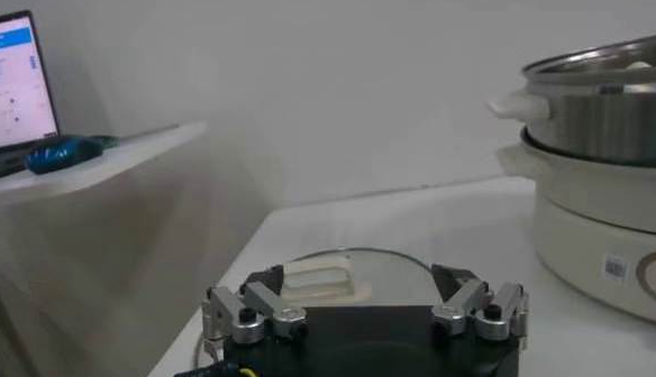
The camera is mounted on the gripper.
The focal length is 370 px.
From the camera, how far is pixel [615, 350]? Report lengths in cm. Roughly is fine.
29

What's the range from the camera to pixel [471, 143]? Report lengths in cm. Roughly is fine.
69

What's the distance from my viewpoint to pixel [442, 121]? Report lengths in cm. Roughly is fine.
68

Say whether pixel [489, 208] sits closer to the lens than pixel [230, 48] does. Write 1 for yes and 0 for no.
1

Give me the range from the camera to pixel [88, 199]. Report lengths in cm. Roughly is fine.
87

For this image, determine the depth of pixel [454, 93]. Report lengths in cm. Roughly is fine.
66

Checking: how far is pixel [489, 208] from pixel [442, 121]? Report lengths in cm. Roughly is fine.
19

